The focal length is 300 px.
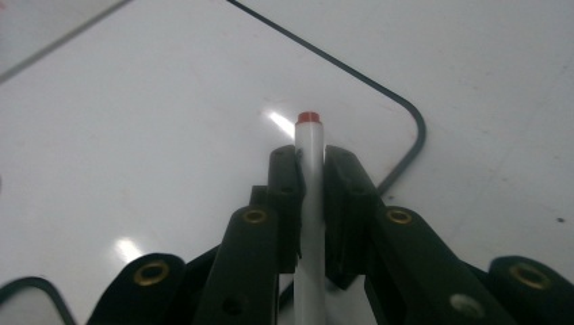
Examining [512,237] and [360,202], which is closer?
[360,202]

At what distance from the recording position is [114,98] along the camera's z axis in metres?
0.155

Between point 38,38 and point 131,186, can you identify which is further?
point 38,38

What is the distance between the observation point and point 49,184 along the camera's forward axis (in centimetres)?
13.5

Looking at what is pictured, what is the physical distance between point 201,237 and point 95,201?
0.053 metres

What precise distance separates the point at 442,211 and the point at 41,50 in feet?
0.802

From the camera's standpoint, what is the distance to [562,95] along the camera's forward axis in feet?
0.440

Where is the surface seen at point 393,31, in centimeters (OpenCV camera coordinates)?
(5.9, -7.2, 16.2)

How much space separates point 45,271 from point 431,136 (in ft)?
0.562

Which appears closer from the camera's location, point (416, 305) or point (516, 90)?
point (416, 305)

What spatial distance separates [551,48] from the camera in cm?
14.7

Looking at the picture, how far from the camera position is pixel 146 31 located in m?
0.177

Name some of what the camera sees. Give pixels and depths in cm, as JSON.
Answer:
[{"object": "white marker", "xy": [310, 203], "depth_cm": 9.1}]

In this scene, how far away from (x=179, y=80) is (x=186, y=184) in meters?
0.062

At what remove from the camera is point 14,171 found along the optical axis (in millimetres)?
141

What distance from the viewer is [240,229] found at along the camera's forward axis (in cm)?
6.5

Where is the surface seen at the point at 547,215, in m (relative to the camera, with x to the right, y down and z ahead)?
(0.100, 0.021, 0.112)

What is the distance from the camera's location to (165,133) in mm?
142
